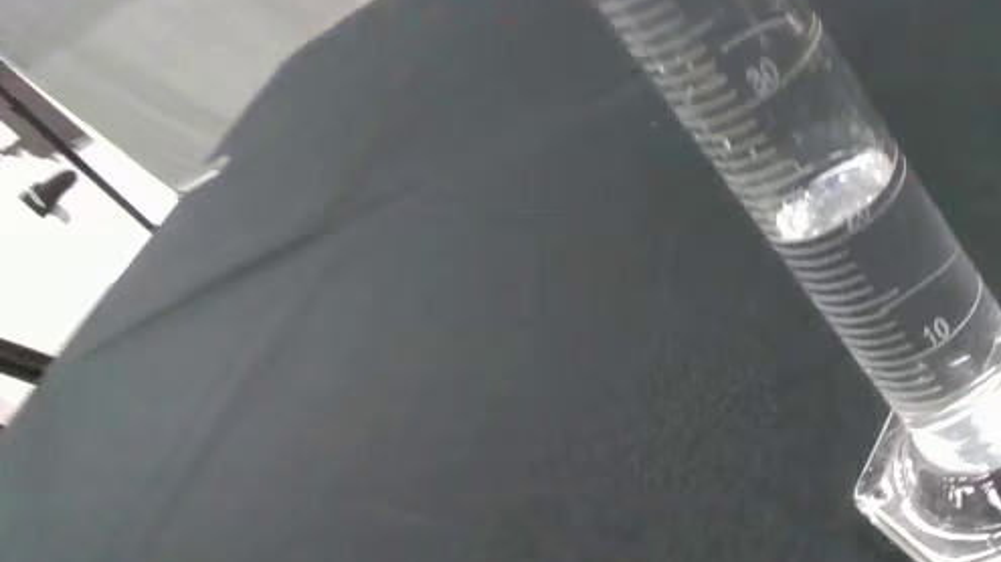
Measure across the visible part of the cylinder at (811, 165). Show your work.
True size ≈ 2.6 cm
Edge pixels: (746, 211), (879, 119)
Size in the image = √((879 − 746)² + (211 − 119)²) = 162 px
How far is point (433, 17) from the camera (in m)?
0.766
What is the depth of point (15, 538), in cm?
55.3
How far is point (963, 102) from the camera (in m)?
0.343
